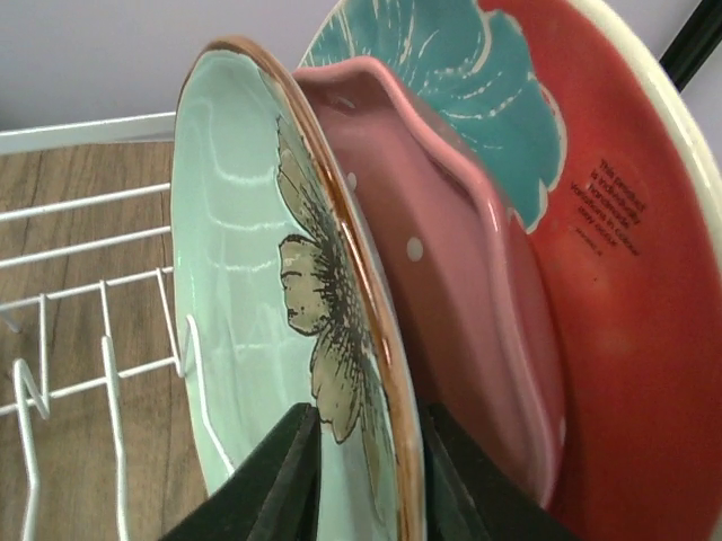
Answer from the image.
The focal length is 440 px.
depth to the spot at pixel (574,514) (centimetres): 9.8
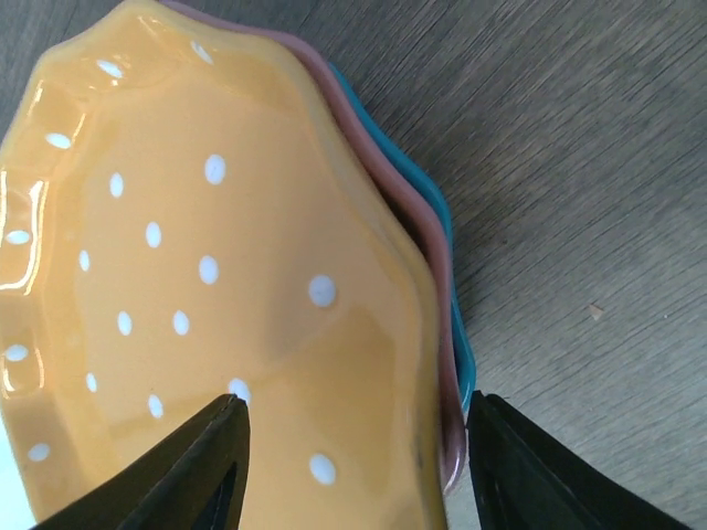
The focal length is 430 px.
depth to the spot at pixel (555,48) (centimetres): 11.9
